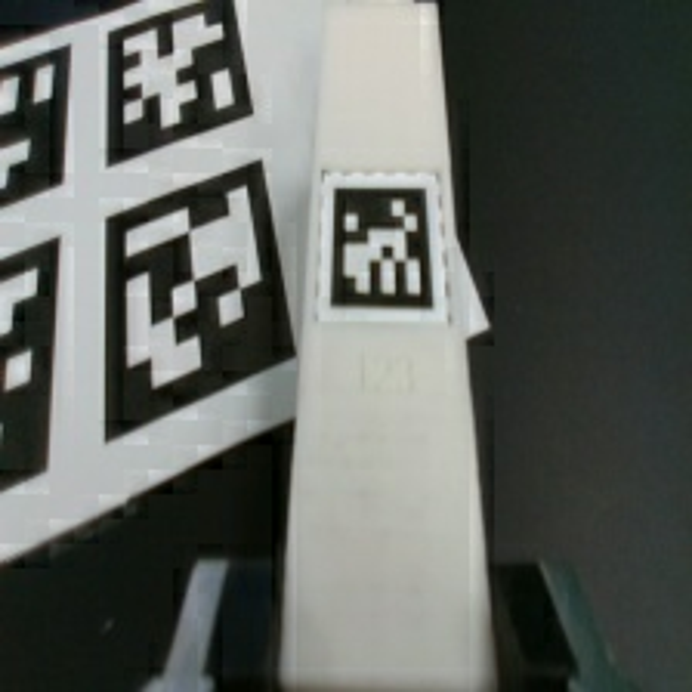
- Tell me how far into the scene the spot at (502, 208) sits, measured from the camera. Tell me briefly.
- Approximately 145 mm.
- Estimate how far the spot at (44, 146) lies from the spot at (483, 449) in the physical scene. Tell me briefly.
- Roughly 156 mm in a straight line.
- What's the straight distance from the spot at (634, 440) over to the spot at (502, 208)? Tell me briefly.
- Approximately 51 mm.
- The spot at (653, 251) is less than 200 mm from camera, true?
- Yes.
